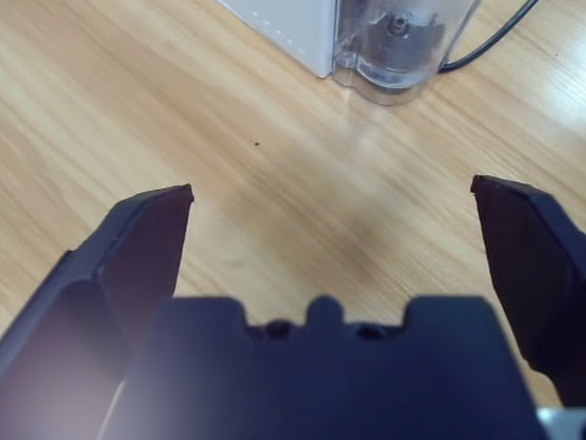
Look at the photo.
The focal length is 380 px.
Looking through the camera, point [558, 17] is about 30.5 centimeters away.
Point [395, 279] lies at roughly 26.6 centimeters from the camera.
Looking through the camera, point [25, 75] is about 31.6 centimeters away.
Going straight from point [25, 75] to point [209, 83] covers 14.6 centimeters.
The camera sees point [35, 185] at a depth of 29.5 centimeters.
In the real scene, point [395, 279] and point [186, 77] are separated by 22.4 centimeters, point to point.
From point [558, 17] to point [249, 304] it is 34.6 centimeters.
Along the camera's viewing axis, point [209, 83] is 30.7 centimeters out.
